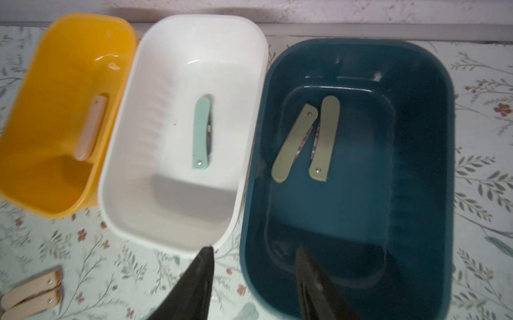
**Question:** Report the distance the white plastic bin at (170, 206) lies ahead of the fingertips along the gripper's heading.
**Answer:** 0.13 m

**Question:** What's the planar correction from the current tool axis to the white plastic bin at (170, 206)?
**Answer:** left by 0.12 m, down by 0.08 m

